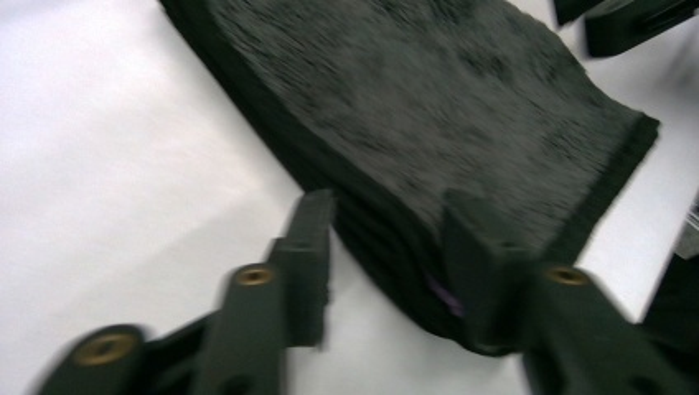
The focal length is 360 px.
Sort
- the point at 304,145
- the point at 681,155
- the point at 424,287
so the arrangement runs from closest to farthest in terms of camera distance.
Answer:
the point at 424,287, the point at 304,145, the point at 681,155

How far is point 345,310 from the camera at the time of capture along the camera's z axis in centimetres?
12.3

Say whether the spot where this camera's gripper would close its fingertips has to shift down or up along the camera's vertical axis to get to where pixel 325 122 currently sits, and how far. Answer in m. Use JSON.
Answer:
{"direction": "up", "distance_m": 0.034}

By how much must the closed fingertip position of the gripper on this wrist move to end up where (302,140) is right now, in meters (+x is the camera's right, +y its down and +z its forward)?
(-0.026, -0.027, 0.008)

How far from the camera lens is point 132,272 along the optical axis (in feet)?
0.379

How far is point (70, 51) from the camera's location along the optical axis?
5.77 inches

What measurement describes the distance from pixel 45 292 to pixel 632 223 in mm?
232

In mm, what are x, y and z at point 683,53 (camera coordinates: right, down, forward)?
(218, -95, 234)

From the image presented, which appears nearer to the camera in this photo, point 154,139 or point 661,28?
point 154,139

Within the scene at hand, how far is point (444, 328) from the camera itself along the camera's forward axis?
0.106m

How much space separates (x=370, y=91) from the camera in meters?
0.138

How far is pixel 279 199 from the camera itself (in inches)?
5.37

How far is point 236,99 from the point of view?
0.142 meters

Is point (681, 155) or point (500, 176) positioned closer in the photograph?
point (500, 176)

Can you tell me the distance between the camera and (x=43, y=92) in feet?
0.448

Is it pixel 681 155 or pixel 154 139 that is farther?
pixel 681 155

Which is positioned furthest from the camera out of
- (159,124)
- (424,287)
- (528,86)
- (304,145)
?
(528,86)

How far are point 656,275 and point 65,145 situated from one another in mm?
244

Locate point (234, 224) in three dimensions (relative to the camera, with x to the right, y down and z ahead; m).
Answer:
(-0.042, 0.010, 0.129)

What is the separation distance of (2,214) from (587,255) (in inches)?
8.30

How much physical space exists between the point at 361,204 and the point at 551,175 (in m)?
0.084

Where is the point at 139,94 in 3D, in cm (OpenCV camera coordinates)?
(-8.6, -4.2, 14.4)

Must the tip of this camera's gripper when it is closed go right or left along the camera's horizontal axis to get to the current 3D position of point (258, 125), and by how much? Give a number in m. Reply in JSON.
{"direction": "left", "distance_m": 0.045}

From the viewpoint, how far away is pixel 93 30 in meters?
0.153

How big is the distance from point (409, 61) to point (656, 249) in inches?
5.51

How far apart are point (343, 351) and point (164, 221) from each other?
0.076 meters

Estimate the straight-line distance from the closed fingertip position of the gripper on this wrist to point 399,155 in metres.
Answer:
0.025
